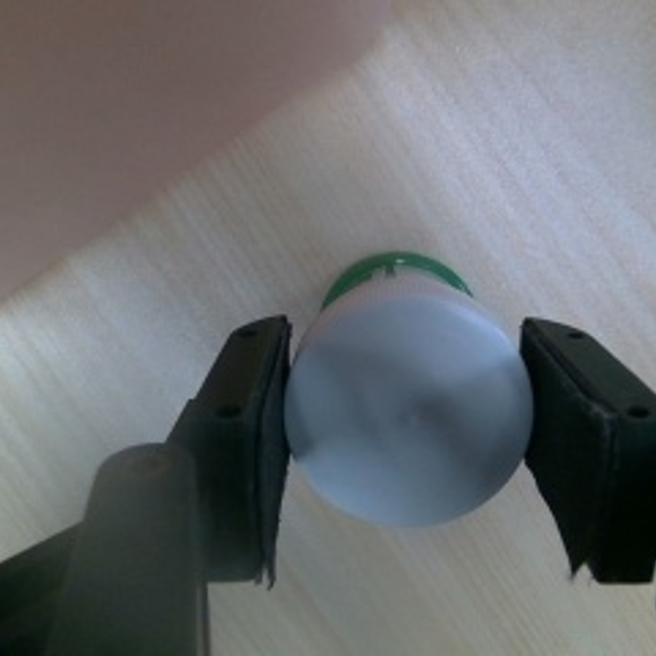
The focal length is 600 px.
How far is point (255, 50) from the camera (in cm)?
12.7
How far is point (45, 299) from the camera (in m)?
0.150
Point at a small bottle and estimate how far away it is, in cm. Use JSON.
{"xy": [405, 394], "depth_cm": 8.6}
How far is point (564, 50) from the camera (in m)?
0.129
